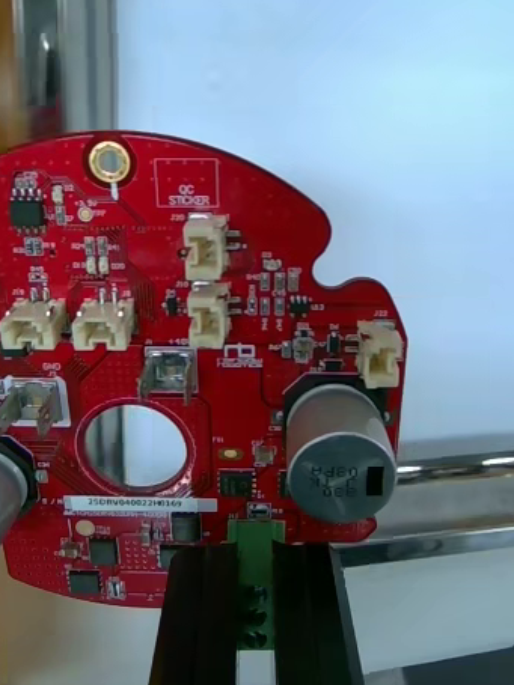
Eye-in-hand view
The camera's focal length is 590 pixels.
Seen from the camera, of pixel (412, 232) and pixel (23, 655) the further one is pixel (23, 655).
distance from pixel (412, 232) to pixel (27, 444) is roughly 15.4 centimeters
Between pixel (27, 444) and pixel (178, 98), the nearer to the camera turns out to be pixel (27, 444).
